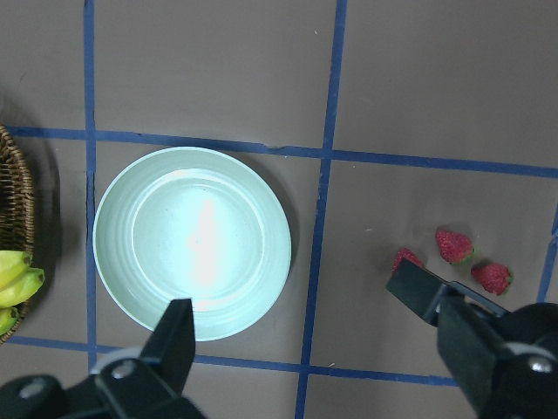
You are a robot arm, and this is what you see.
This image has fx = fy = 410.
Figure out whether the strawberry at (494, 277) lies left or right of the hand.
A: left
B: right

B: right

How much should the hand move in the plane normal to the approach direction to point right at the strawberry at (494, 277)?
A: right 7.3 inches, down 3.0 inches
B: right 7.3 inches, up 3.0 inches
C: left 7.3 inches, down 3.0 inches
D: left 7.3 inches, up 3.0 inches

A: right 7.3 inches, down 3.0 inches

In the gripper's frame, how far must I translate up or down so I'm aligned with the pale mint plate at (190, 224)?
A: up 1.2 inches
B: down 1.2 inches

B: down 1.2 inches

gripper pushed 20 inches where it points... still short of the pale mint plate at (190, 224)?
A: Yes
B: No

B: No

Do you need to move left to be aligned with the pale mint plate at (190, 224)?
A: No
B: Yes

B: Yes

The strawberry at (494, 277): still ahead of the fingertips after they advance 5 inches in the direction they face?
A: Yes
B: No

A: Yes

